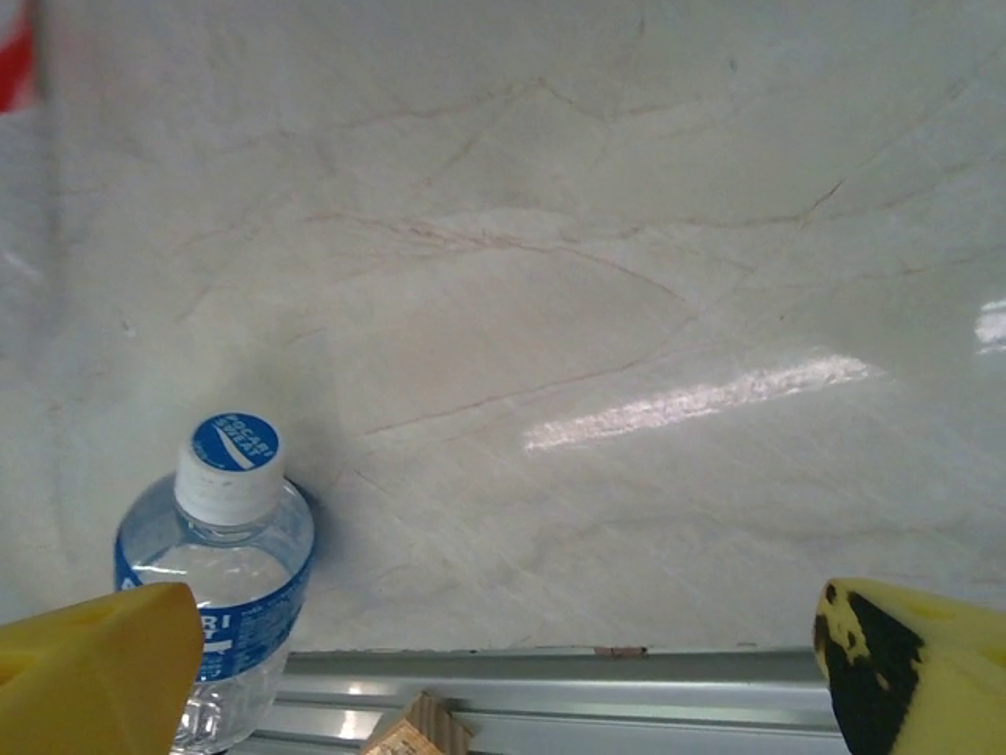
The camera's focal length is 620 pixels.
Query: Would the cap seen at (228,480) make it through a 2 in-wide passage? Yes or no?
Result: yes
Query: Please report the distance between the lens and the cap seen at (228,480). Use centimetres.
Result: 17.6
